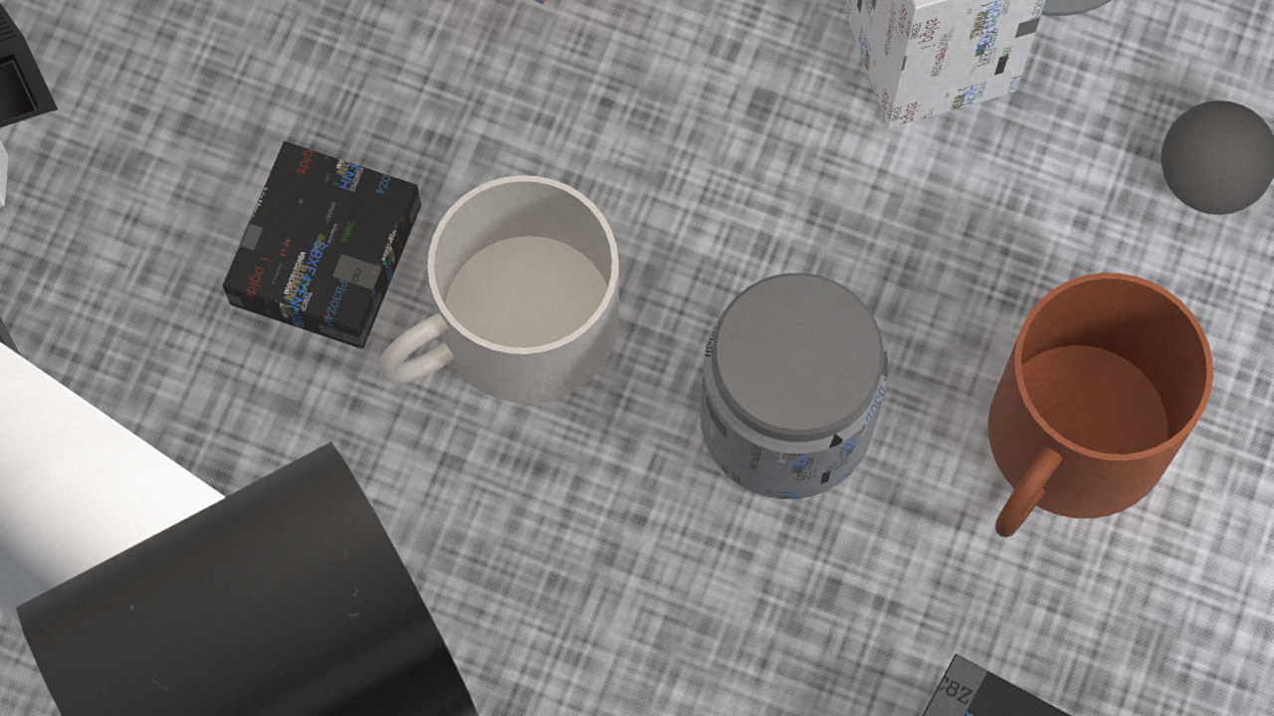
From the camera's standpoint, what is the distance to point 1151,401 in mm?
1360

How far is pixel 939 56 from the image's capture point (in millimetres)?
1339

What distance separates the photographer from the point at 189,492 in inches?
26.22

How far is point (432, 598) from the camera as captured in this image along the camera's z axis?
1.33 meters

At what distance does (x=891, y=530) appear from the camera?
1.34 m

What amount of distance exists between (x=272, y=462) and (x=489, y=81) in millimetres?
228

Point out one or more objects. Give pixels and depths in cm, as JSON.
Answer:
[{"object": "box", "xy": [322, 245], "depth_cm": 135.7}, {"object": "jar", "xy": [792, 386], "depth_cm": 125.7}]

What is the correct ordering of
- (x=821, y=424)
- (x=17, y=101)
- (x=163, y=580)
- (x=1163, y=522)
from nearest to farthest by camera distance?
1. (x=163, y=580)
2. (x=17, y=101)
3. (x=821, y=424)
4. (x=1163, y=522)

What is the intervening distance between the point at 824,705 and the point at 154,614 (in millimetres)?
746

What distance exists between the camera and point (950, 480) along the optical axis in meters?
1.35

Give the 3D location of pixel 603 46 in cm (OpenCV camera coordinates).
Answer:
(-1.7, -16.1, 142.4)

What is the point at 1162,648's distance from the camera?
52.14 inches

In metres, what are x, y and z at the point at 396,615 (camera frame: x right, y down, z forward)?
(-0.053, 0.056, 0.605)

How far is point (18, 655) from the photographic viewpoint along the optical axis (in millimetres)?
1322

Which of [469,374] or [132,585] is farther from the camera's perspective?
[469,374]

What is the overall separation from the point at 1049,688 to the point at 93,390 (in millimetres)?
488

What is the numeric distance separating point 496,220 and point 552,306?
0.174 feet

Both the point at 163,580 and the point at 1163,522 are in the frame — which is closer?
the point at 163,580
